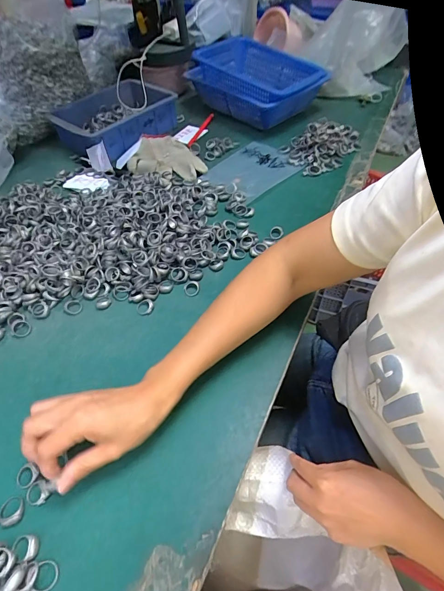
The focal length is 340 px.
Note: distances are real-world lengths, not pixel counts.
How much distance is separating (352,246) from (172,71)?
0.800 meters

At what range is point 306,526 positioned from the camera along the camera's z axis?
0.388m

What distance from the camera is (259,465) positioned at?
40.0 cm

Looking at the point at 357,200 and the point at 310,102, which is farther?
the point at 310,102

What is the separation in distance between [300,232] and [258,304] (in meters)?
0.094

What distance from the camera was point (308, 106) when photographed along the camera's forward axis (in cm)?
84.2

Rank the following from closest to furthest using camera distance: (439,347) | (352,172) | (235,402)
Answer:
(439,347)
(235,402)
(352,172)

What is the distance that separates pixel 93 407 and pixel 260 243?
33.8cm

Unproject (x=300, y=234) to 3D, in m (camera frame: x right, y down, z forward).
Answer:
(0.087, -0.068, 0.374)

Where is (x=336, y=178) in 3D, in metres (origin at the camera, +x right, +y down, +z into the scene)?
(0.220, -0.224, 0.643)

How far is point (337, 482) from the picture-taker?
0.308 meters

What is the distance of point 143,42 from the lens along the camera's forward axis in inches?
33.40

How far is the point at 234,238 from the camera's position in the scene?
1.780 feet

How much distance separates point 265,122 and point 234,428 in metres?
0.684

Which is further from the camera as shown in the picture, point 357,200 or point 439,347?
point 357,200

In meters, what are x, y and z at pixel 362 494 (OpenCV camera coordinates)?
(0.127, 0.180, 0.301)

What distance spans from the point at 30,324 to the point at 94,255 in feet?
0.417

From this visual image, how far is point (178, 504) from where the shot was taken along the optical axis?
31.4 centimetres

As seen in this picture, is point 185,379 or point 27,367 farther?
point 27,367

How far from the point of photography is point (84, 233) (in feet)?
1.747

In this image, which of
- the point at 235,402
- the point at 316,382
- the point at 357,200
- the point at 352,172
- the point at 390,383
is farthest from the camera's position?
the point at 352,172

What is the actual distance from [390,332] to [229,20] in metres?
1.052

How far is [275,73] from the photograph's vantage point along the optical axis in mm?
868
